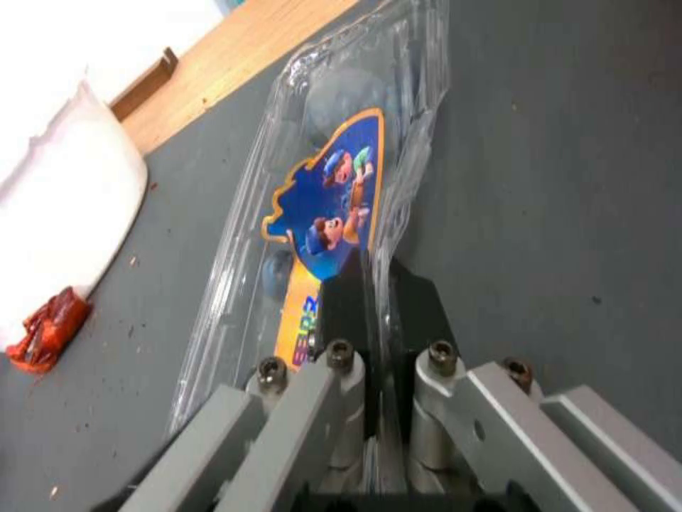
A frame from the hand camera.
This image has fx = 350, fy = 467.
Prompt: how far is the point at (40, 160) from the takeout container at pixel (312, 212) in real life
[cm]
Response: ~23 cm.

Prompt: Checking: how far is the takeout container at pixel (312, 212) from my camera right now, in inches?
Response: ~6 in.

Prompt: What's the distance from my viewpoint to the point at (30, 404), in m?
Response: ~0.27 m.

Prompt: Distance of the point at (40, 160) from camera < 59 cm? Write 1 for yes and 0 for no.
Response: 1

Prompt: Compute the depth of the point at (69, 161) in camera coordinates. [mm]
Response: ~274 mm.

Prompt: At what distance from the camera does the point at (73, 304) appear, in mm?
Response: ~276 mm.

